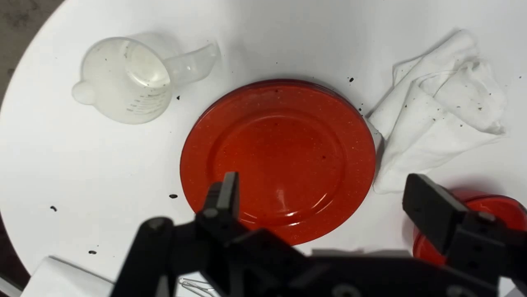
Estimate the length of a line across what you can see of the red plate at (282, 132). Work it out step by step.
Actual size ≈ 25.1 cm
Opposite edges: (193, 127), (369, 186)
Apparent size = √((369 - 193)² + (186 - 127)²) = 186 px
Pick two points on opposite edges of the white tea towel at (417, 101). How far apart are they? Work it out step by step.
Actual size ≈ 14.0 cm
Opposite edges: (398, 65), (449, 159)
Apparent size = √((449 - 398)² + (159 - 65)²) = 107 px
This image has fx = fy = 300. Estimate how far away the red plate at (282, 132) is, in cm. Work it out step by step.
Depth = focal length × actual size / apparent size = 300 × 25.1 / 186 = 40.5 cm
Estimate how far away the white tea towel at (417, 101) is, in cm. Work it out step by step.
Depth = focal length × actual size / apparent size = 300 × 14.0 / 107 = 39.3 cm
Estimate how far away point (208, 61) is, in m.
0.31
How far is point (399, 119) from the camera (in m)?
0.38
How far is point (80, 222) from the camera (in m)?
0.46
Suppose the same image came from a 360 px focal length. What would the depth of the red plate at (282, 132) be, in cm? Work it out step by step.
Depth = focal length × actual size / apparent size = 360 × 25.1 / 186 = 48.6 cm
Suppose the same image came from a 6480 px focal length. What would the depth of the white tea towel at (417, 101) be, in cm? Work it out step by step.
Depth = focal length × actual size / apparent size = 6480 × 14.0 / 107 = 847.9 cm
